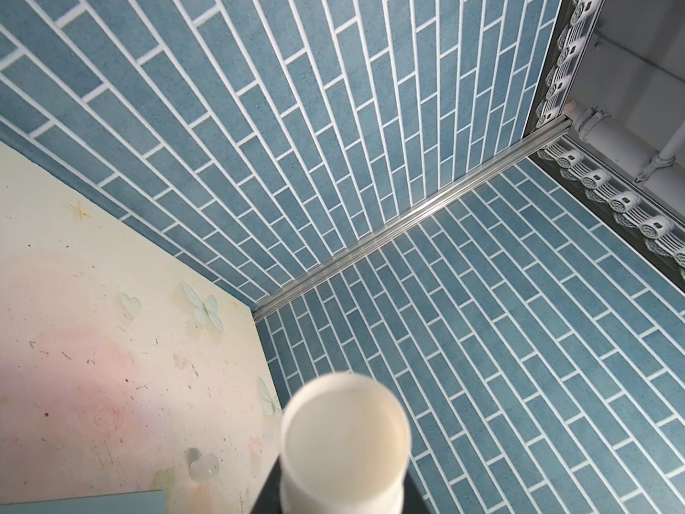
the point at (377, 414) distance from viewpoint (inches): 2.4
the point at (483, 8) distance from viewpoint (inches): 21.6
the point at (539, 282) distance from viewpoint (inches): 28.1
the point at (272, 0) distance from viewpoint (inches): 16.3
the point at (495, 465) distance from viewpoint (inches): 23.3
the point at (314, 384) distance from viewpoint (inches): 2.5
